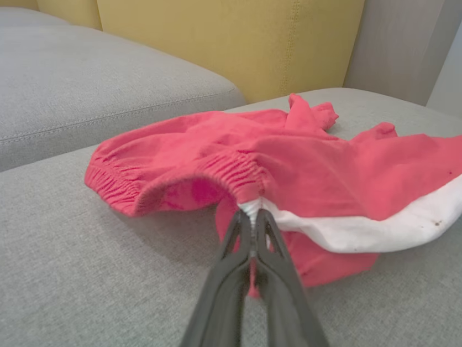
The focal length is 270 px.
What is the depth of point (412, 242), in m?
0.15
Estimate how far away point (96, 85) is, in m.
0.49
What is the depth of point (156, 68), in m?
0.60
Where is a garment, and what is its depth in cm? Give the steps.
Pixel: (164, 160)
Opposite edges: (97, 148), (453, 221)
Span in the image = sqrt((453 - 97)**2 + (221 - 148)**2) = 363 px
True span ~ 23.6 cm
Depth = focal length * true span / span in the image = 270 * 23.6 / 363 = 17.6 cm
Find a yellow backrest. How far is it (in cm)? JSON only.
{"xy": [269, 34], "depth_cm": 60.3}
